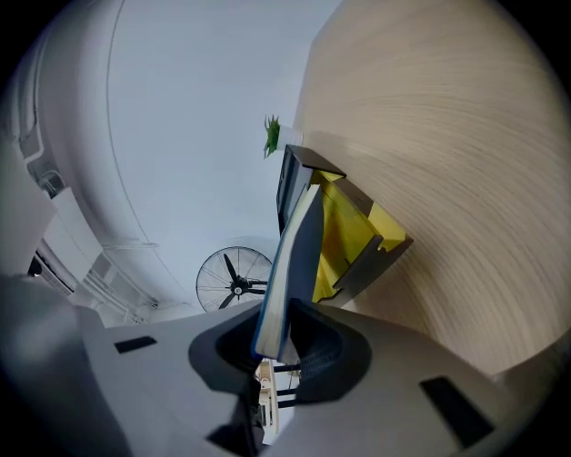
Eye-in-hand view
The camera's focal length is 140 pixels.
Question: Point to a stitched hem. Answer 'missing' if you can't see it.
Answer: missing

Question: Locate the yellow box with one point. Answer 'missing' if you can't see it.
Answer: (x=349, y=229)

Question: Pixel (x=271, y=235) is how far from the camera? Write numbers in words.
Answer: one hundred twenty-five centimetres

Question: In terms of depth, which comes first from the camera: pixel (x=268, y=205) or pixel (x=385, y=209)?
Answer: pixel (x=385, y=209)

